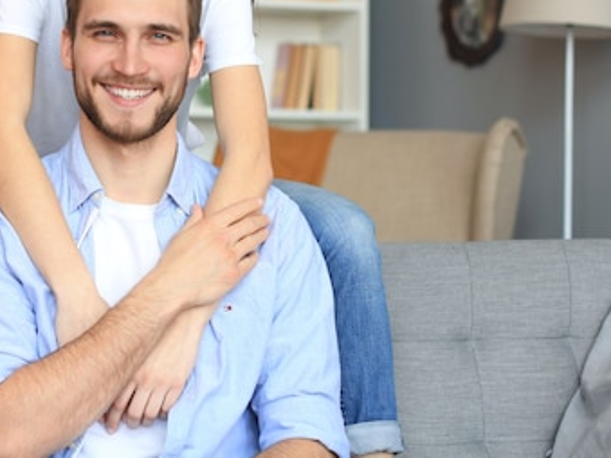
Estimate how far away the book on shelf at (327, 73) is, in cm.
497.3
